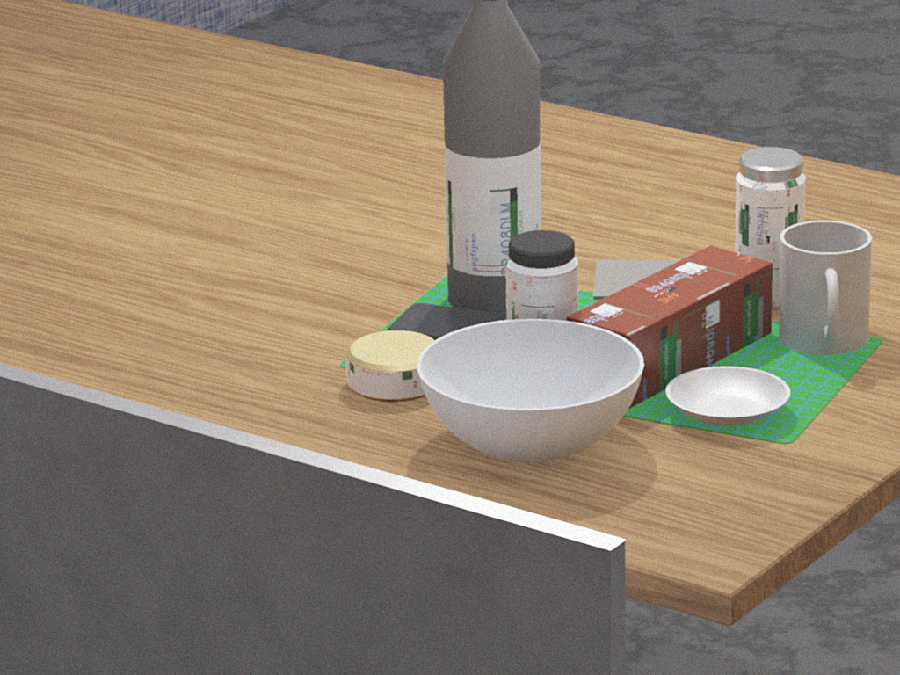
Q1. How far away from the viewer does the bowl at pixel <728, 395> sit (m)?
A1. 3.15 m

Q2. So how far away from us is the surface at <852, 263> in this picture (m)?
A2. 3.20 m

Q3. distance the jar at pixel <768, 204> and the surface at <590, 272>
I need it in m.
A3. 0.22 m

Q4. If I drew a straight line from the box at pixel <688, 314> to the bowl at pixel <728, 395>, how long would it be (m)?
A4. 0.08 m

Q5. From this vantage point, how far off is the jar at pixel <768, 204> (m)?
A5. 3.29 m

